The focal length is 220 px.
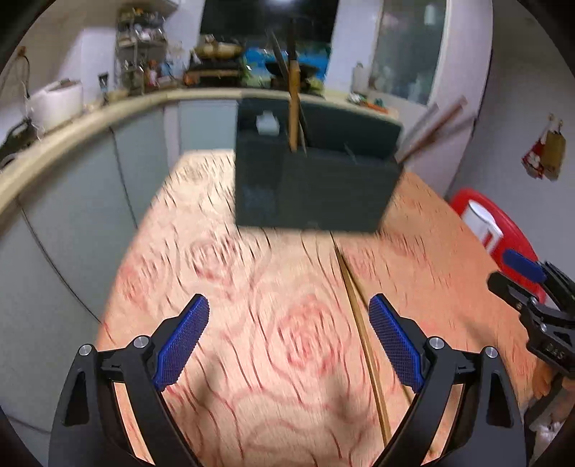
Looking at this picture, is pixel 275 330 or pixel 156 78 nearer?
pixel 275 330

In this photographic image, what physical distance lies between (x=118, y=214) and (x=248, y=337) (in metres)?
0.748

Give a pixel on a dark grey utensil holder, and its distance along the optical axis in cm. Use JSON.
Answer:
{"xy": [316, 187], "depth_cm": 25.0}

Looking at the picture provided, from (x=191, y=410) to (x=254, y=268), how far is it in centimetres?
16.0

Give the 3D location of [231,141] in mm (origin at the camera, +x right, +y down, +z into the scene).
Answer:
(-279, -484, 1012)

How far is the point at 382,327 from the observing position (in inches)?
3.59

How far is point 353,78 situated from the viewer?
3.972ft

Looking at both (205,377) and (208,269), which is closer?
(205,377)

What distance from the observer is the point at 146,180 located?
82.8 centimetres

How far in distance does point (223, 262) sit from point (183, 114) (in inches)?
39.30

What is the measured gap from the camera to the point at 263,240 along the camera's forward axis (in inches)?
10.85

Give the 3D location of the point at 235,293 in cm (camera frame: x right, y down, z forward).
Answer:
(-5.2, 5.5, 21.3)

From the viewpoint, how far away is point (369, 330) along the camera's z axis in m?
0.198

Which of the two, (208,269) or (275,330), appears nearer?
(275,330)

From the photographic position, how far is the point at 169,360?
6.5 cm

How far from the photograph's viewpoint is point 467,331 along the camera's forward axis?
19.7 cm

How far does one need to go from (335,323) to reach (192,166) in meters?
0.393

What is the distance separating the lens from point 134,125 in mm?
622
